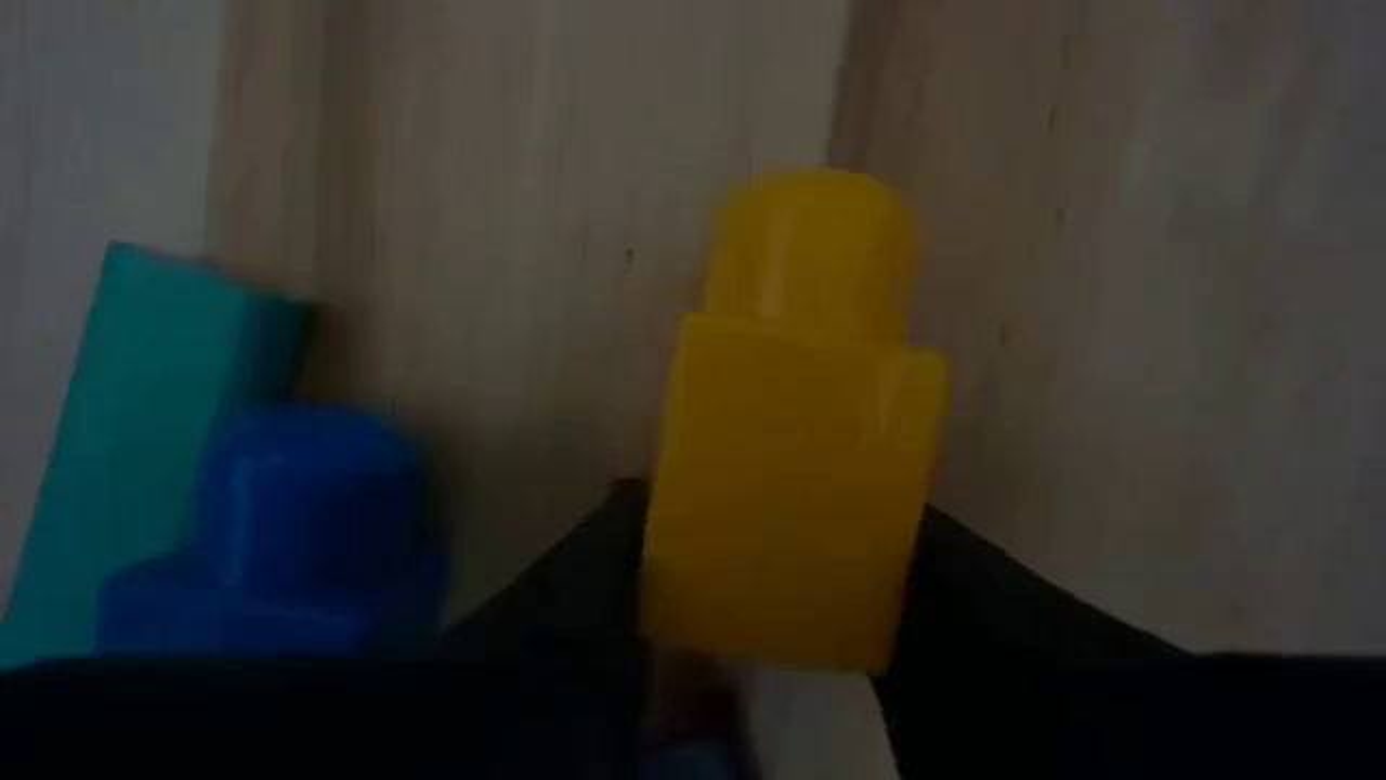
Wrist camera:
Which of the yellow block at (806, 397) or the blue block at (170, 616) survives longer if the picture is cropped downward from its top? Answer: the blue block
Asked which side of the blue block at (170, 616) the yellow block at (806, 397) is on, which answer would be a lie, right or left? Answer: left
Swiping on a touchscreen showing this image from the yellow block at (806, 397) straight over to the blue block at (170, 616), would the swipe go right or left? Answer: left
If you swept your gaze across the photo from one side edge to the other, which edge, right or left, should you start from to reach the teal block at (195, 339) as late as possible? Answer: right
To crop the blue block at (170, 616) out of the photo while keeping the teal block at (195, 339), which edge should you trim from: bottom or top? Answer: bottom
